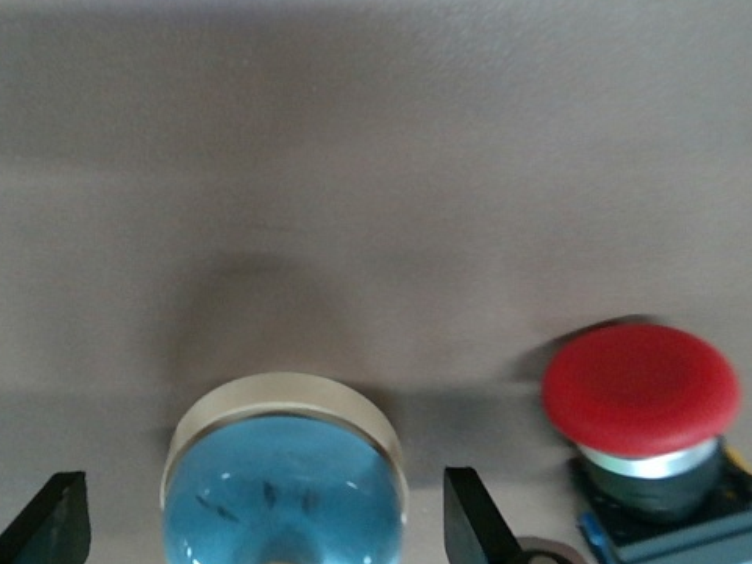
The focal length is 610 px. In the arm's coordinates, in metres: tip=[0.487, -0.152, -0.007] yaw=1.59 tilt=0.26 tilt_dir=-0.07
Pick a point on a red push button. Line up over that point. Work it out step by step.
Red push button: at (640, 392)
Spot straight below the gripper: (265, 480)
Error right in the image ≈ 0.082 m
Error up in the image ≈ 0.042 m
Image right, in the arm's axes = (cos(yaw), sin(yaw)) = (cos(1.59), sin(1.59)) = (-0.019, 1.000)
Image up, in the arm's axes = (-sin(yaw), cos(yaw)) = (-1.000, -0.019)
Move = error right * image right + error up * image up = 0.082 * (-0.019, 1.000) + 0.042 * (-1.000, -0.019) = (-0.044, 0.081) m
Goal = tip + move = (0.487, -0.152) + (-0.044, 0.081) = (0.443, -0.071) m
Length of the move = sqrt((-0.044)^2 + 0.081^2) = 0.092 m
Already lined up (within 0.02 m)? 0.092 >= 0.02, so no
